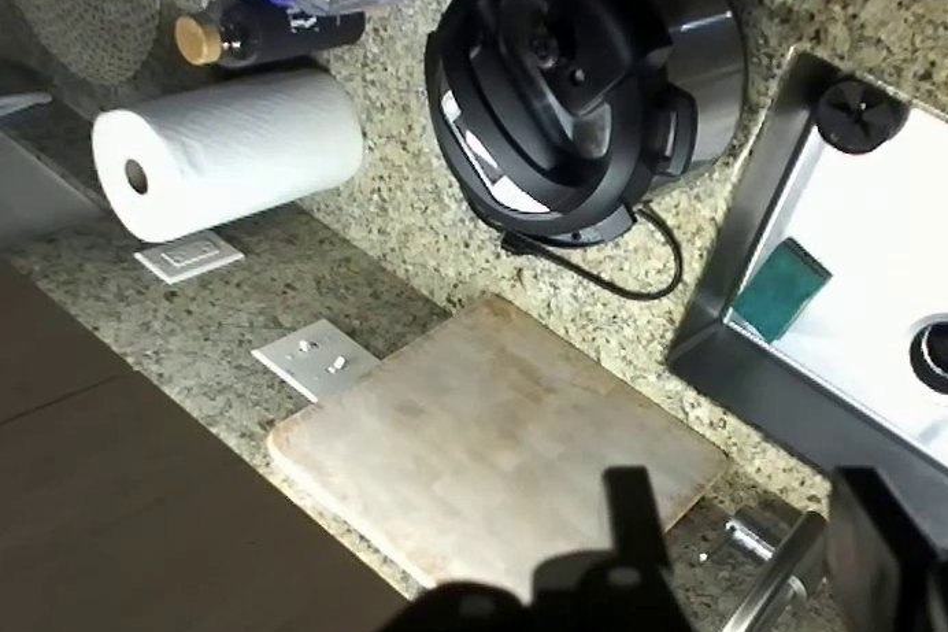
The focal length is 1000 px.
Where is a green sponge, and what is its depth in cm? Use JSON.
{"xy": [787, 280], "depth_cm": 115.7}
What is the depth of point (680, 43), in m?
0.80
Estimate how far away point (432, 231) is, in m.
1.29
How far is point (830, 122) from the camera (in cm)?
102.7
